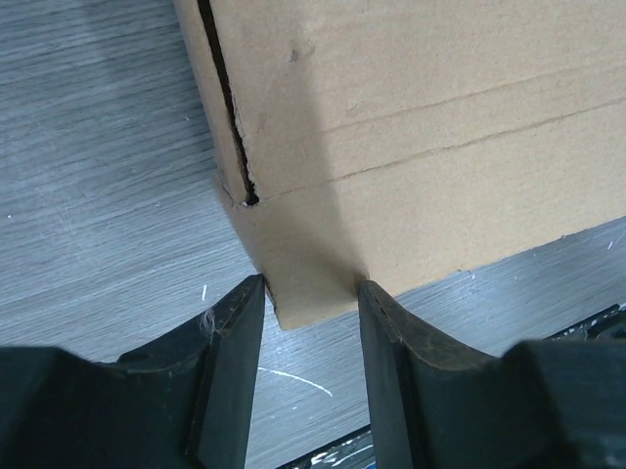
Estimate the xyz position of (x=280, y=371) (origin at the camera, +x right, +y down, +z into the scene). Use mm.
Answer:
(-23, 94, 265)

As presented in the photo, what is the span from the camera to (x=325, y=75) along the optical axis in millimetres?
113

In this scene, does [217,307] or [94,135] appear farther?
[94,135]

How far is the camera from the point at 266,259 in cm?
13.3

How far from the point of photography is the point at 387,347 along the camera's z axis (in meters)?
0.09

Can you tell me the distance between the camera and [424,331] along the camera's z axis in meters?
0.09

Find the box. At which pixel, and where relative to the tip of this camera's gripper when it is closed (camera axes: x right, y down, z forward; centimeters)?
(411, 117), offset (3.5, -5.6, -2.3)

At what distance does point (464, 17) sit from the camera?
0.12 m

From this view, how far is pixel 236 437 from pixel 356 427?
27.2 centimetres

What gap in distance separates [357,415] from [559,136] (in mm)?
271

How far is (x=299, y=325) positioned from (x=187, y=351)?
76 mm

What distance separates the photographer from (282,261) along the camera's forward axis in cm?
13.5

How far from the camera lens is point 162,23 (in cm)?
14.6

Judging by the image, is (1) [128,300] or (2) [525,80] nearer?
(2) [525,80]

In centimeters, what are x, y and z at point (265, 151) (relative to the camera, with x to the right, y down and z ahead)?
(-1.5, -2.6, 11.7)

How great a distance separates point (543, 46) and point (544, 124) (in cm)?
2.8

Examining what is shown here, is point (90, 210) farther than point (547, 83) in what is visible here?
Yes

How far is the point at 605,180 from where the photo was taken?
172mm
